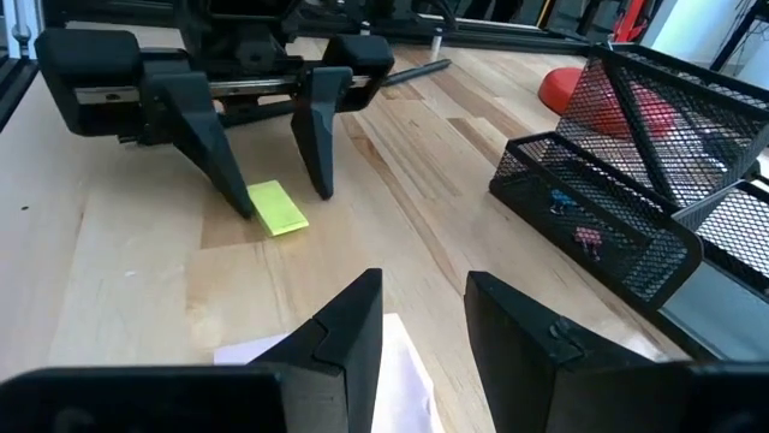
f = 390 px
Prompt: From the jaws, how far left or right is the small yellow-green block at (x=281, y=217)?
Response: Left: 7.1 cm.

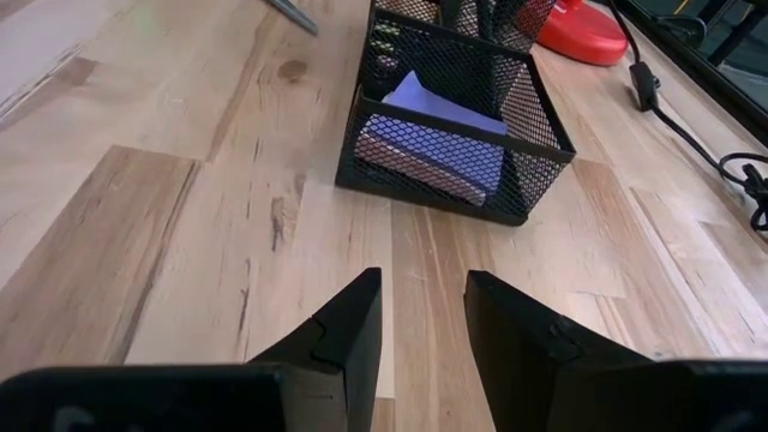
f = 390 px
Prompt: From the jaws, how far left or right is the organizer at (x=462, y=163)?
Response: Right: 2.4 cm.

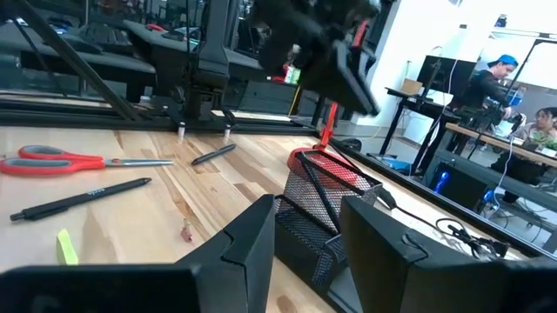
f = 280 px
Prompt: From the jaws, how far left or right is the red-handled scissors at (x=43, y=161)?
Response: Left: 30.9 cm.

